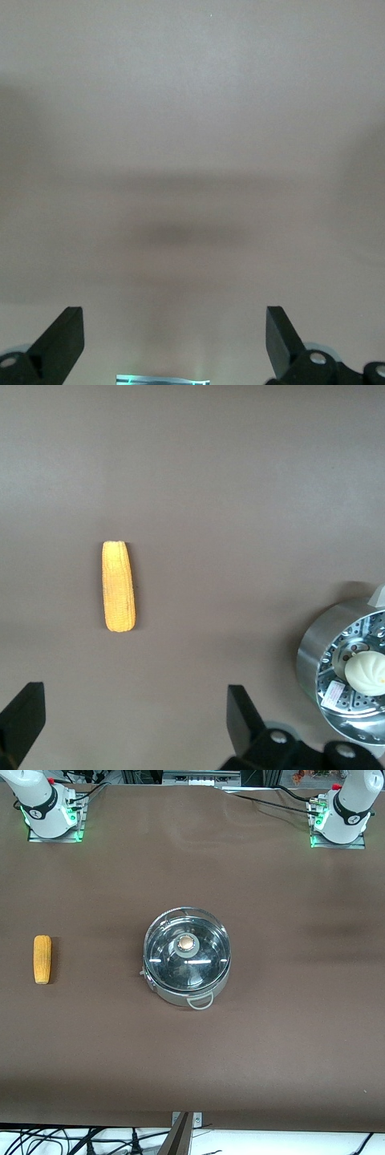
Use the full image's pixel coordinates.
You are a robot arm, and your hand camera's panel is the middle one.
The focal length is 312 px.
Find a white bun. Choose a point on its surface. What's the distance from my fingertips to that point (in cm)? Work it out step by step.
Where the fingertips would meet: at (138, 691), depth ~ 16.4 cm
White bun: at (371, 672), depth ~ 50.5 cm
Forward = object depth - fingertip depth = 50.5 - 16.4 = 34.1 cm
Right of the fingertips ~ 36.0 cm
Down from the fingertips ~ 9.4 cm
Total distance = sqrt(forward**2 + right**2 + down**2) = sqrt(34.1**2 + 36.0**2 + 9.4**2) = 50.5 cm
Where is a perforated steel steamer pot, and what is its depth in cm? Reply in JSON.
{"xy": [318, 667], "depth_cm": 49.1}
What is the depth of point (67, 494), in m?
0.525
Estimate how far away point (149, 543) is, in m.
0.538
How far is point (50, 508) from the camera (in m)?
0.529
